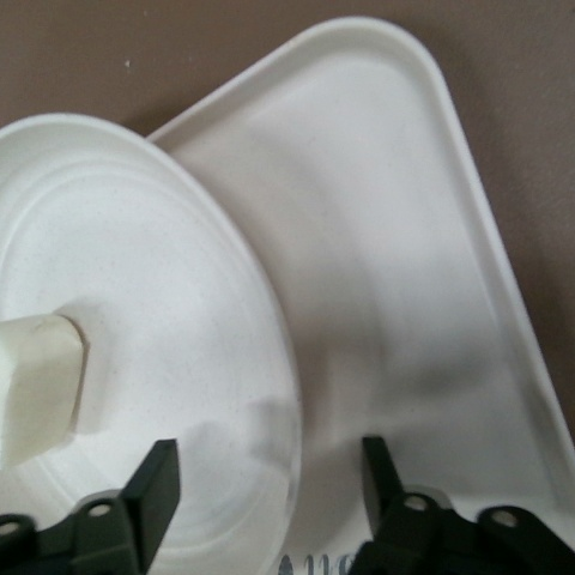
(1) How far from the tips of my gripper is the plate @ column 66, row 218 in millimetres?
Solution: 134 mm
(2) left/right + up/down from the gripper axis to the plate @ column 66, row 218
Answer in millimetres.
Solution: left 91 mm, then up 86 mm
